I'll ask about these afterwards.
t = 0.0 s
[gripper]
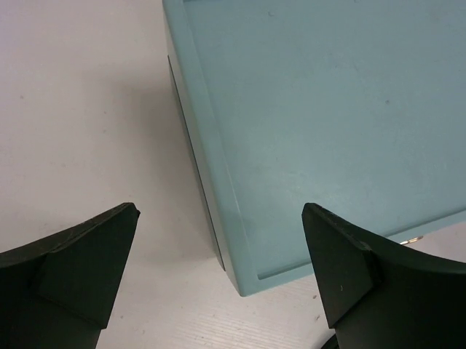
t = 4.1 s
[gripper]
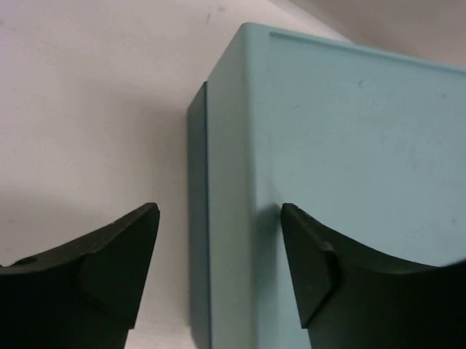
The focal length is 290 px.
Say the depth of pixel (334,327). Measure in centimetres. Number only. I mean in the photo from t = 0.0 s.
10.8
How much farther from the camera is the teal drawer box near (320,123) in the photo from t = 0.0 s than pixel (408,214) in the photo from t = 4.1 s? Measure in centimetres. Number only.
3.9
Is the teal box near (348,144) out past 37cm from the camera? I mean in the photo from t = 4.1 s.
nope
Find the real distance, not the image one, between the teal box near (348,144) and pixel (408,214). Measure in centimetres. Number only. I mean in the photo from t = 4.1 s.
6.6
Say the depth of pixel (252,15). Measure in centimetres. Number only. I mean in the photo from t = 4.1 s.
34.7
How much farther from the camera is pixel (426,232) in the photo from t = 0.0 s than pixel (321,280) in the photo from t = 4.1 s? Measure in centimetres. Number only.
14.2
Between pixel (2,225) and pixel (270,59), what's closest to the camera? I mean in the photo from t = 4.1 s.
pixel (270,59)
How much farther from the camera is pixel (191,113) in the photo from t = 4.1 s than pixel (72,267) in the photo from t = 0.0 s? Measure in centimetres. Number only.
19.3
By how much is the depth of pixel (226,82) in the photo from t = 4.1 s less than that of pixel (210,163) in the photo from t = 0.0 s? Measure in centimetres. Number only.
2.6
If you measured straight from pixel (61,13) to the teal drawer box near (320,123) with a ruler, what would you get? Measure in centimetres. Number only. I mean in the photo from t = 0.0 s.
36.0
